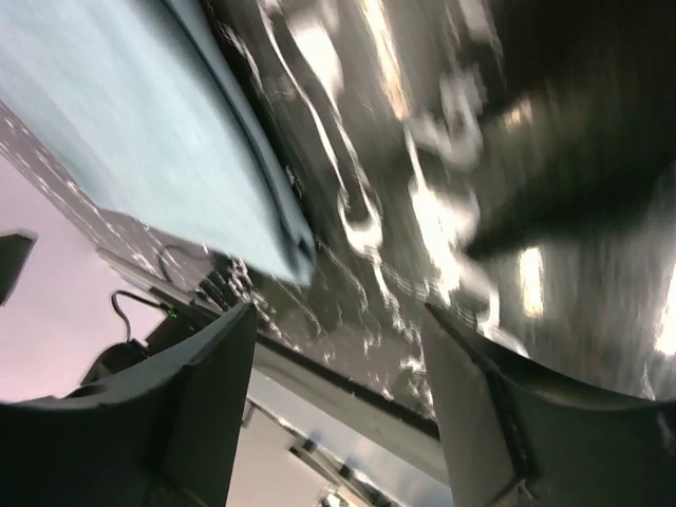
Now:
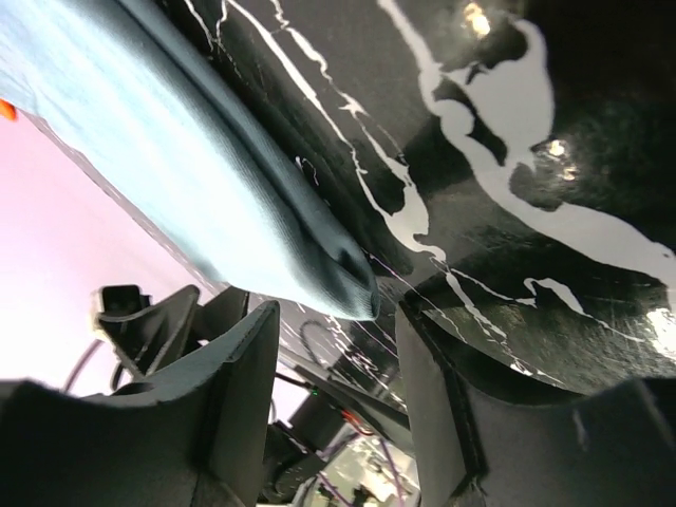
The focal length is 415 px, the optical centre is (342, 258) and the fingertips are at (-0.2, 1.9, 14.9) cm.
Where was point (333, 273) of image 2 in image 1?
[293, 253]
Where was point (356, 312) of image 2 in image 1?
[301, 279]
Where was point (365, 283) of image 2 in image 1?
[311, 260]
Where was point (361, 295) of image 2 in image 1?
[307, 268]
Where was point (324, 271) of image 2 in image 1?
[288, 252]
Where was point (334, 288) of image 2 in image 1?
[288, 262]
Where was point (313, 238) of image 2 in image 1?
[285, 229]
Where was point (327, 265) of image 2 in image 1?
[291, 247]
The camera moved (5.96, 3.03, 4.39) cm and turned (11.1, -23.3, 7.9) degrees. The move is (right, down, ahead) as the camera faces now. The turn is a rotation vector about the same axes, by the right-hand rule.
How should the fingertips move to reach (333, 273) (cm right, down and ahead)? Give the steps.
Same point in image 1: (293, 253)
Lens distortion: small
Without the rotation = (293, 253) rotated by (-11.1, 23.3, -7.9) degrees = (472, 331)
Shift in x = 472 - 333 = 139 px
Pixels from centre = 472 - 342 = 130 px
Depth = (focal length · move right - pixels from centre · move ahead) / shift = (415 · 5.96 - 130 · 4.39) / 139 = (2473.4 - 570.7) / 139 = 1902.7 / 139 = 13.7 cm
Right of the camera = (x - centre x) · depth / focal length = (333 - 342) · 13.7 / 415 = -0.3 cm
Down from the camera = (y - centre y) · depth / focal length = (273 - 258) · 13.7 / 415 = 0.5 cm
Offset = (right, down, depth) - fingertips = (-0.3, 0.5, 13.7) - (-0.2, 1.9, 14.9) = (-0.1, -1.4, -1.2) cm
Between the fingers? no
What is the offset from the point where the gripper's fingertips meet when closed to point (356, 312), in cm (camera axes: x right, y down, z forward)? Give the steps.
Same point in image 1: (301, 279)
Lens distortion: small
Without the rotation = (301, 279) rotated by (-11.1, 23.3, -7.9) degrees = (485, 359)
Shift in x = 485 - 356 = 129 px
Pixels from centre = 485 - 342 = 143 px
Depth = (focal length · move right - pixels from centre · move ahead) / shift = (415 · 5.96 - 143 · 4.39) / 129 = (2473.4 - 627.77) / 129 = 1845.63 / 129 = 14.3 cm
Right of the camera = (x - centre x) · depth / focal length = (356 - 342) · 14.3 / 415 = 0.5 cm
Down from the camera = (y - centre y) · depth / focal length = (312 - 258) · 14.3 / 415 = 1.9 cm
Offset = (right, down, depth) - fingertips = (0.5, 1.9, 14.3) - (-0.2, 1.9, 14.9) = (0.7, 0.0, -0.6) cm
Between the fingers? yes
